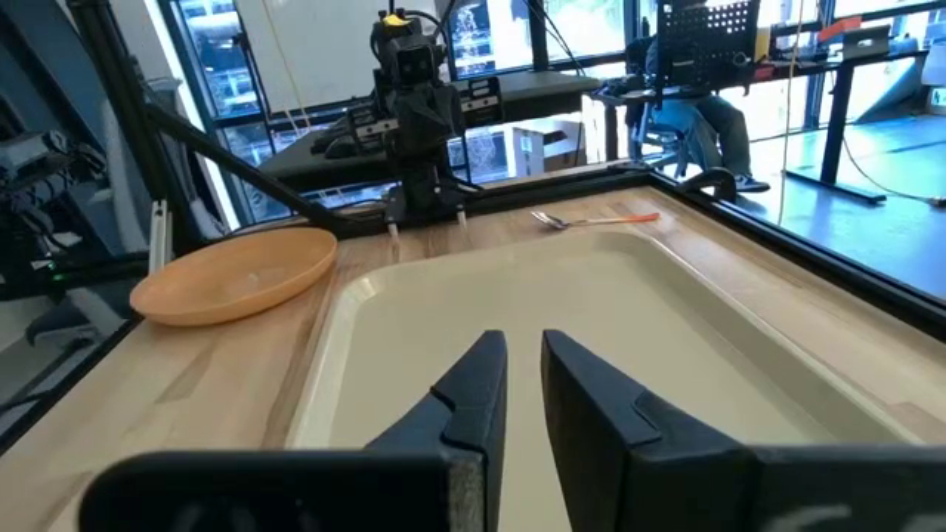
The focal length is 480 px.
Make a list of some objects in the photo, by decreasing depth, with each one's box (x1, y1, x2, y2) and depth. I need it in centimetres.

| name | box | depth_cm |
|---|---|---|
| office chair | [625, 35, 690, 179] | 346.1 |
| whiteboard | [236, 0, 435, 112] | 307.1 |
| black standing desk | [591, 47, 928, 204] | 271.8 |
| orange plate | [130, 228, 337, 327] | 66.1 |
| beige plastic tray | [290, 232, 916, 531] | 46.4 |

